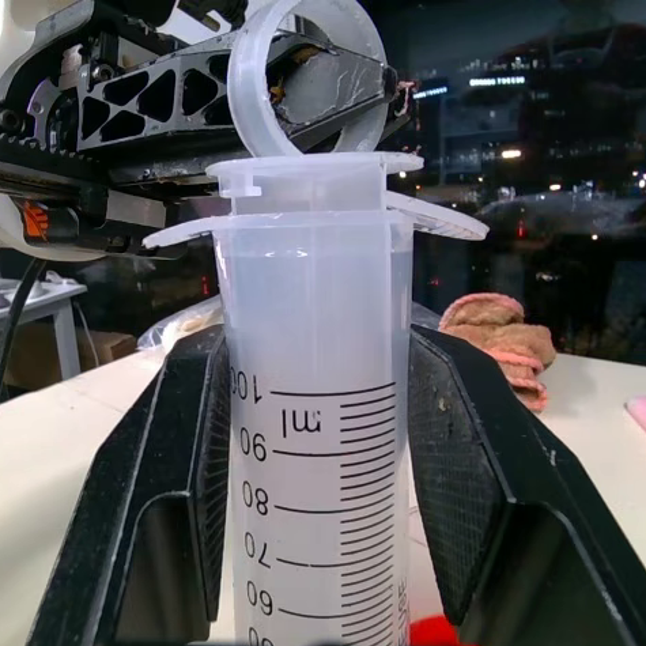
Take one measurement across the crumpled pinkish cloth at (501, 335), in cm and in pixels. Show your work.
Physical span ≈ 11.2 cm
Opposite edges: (459, 299), (543, 372)
Span in the image = √((543 - 459)² + (372 - 299)²) = 111 px
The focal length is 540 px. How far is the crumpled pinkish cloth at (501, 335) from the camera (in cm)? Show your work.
Distance = focal length × physical span / span in the image = 540 × 11.2 / 111 = 54.5 cm
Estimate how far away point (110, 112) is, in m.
0.11
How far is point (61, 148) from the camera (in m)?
0.13
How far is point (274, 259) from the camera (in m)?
0.08
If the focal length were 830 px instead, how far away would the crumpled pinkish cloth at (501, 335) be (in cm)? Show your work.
Distance = focal length × physical span / span in the image = 830 × 11.2 / 111 = 83.7 cm
